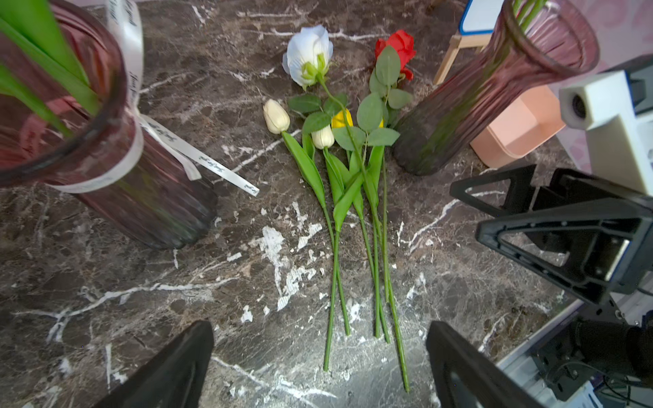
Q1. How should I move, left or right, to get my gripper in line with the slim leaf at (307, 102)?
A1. I'm going with left.

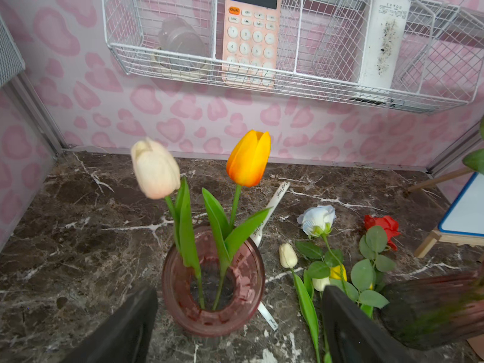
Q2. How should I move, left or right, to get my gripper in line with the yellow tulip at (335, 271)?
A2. I'm going with right.

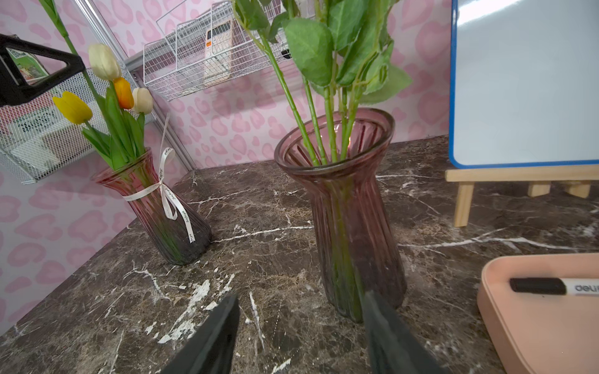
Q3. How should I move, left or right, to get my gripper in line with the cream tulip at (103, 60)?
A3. I'm going with left.

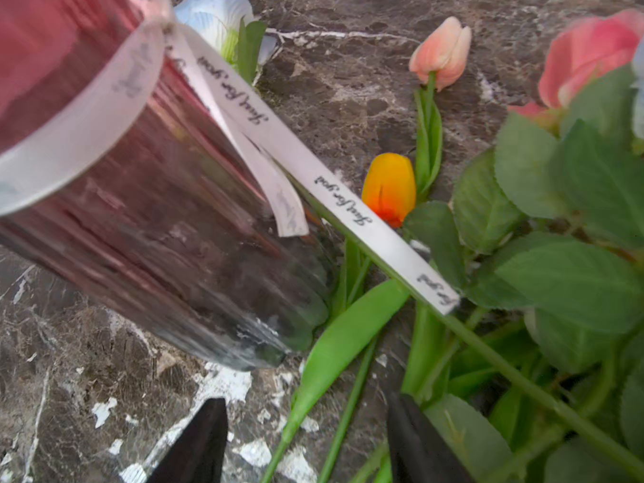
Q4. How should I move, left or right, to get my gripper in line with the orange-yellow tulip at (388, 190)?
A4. I'm going with right.

